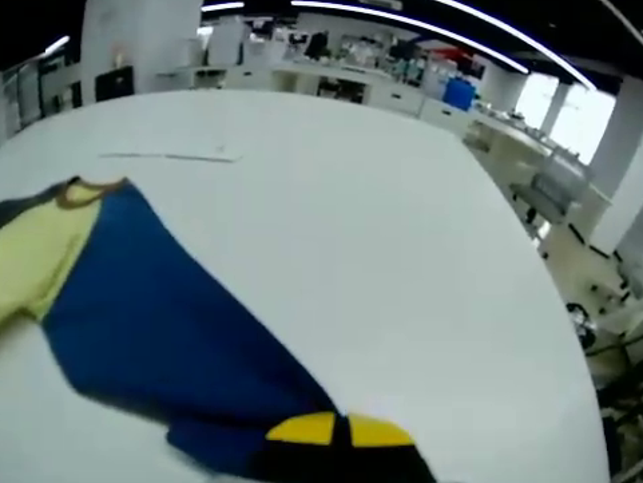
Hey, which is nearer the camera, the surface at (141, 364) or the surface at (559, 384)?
surface at (141, 364)
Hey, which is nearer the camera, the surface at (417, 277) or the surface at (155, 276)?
surface at (155, 276)
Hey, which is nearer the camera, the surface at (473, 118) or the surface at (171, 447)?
surface at (171, 447)
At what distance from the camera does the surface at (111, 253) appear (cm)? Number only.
20.2
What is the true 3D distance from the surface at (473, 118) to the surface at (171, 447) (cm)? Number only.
246.5
